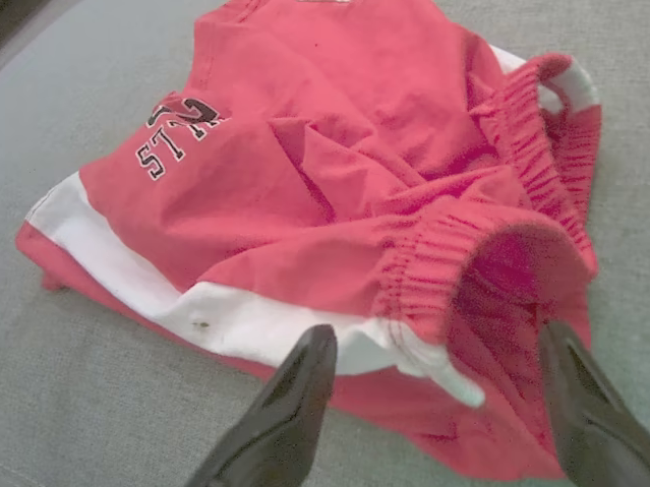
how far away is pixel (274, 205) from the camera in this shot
22.0 cm
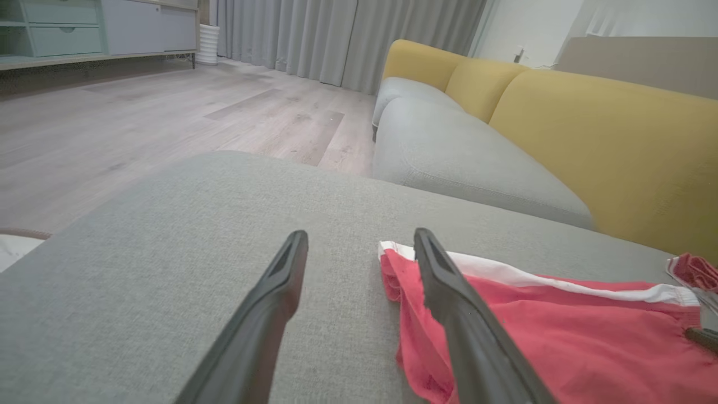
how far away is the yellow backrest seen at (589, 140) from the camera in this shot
84.1 cm
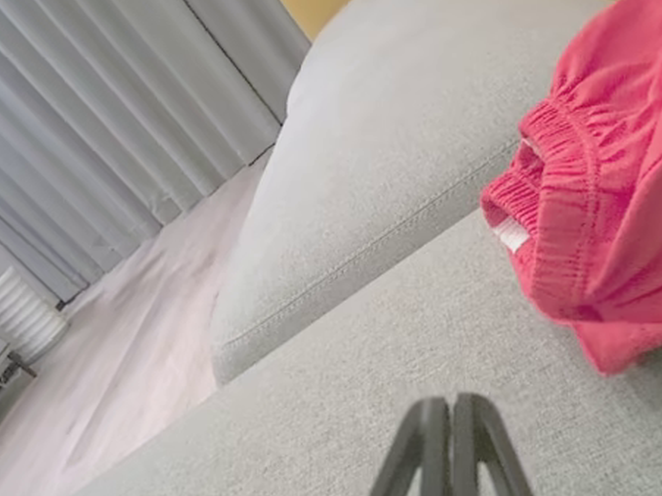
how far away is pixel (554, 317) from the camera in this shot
22.6 cm
